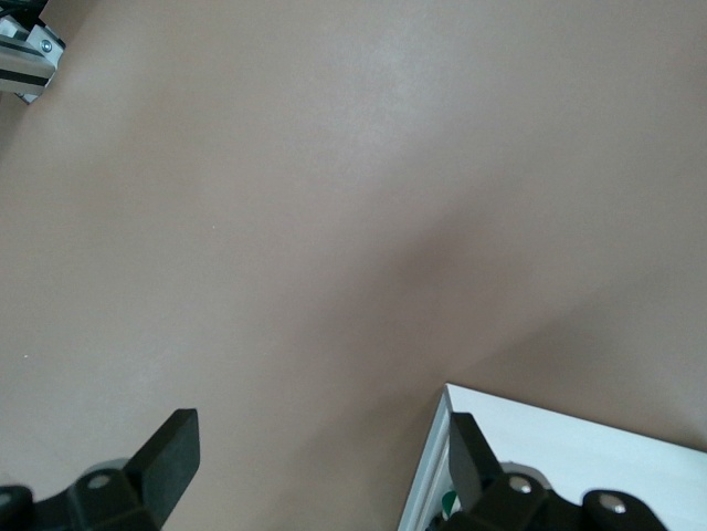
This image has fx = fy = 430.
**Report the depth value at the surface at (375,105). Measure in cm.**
approximately 44.1 cm

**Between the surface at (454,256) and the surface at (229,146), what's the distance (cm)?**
approximately 27.6 cm

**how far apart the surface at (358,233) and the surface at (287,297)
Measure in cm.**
approximately 11.4 cm

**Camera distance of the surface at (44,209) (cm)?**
approximately 50.4 cm

